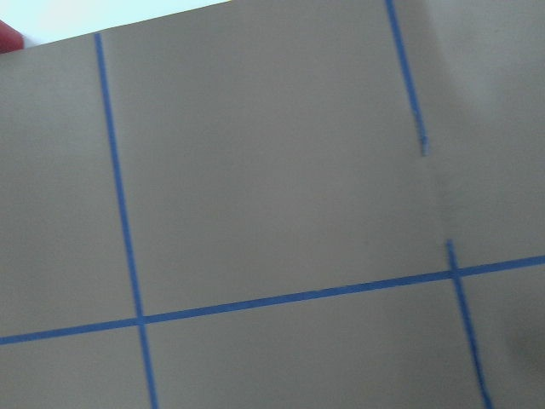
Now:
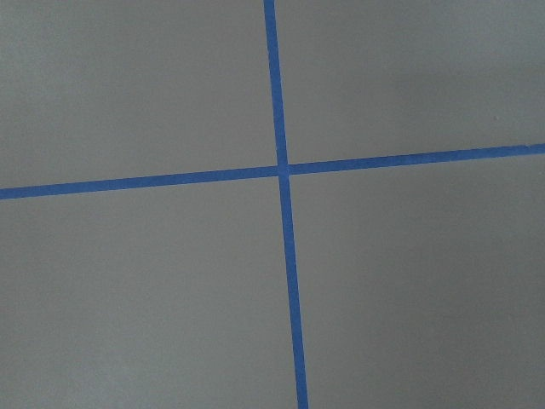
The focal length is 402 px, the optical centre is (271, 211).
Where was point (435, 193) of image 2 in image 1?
[259, 335]
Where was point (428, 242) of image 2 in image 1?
[257, 374]
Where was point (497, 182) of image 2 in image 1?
[306, 324]
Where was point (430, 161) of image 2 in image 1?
[253, 311]
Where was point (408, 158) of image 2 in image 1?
[237, 309]
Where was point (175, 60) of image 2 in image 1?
[71, 249]
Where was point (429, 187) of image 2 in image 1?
[254, 330]
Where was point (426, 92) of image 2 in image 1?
[246, 259]
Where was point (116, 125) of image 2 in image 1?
[34, 298]
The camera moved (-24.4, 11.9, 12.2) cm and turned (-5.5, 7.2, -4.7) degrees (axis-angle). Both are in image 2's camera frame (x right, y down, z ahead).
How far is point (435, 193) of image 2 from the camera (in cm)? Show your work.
Same point in image 1: (259, 335)
Lens distortion: small
Corrected for the turn = (259, 335) rotated by (5.5, -7.2, 4.7) degrees = (200, 292)
Parallax in x = 200 - 435 = -235 px
Pixels from centre = 200 - 271 = -71 px
Depth = (focal length × move right - pixels from centre × move ahead) / parallax = (402 × (-24.4) - (-71) × 12.2) / (-235) = (-9808.8 - (-866.2)) / (-235) = -8942.6 / (-235) = 38.1 cm
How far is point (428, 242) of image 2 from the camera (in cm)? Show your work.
Same point in image 1: (257, 374)
Lens distortion: small
Corrected for the turn = (257, 374) rotated by (5.5, -7.2, 4.7) degrees = (196, 329)
Parallax in x = 196 - 428 = -232 px
Pixels from centre = 196 - 271 = -75 px
Depth = (focal length × move right - pixels from centre × move ahead) / parallax = (402 × (-24.4) - (-75) × 12.2) / (-232) = (-9808.8 - (-915)) / (-232) = -8893.8 / (-232) = 38.3 cm
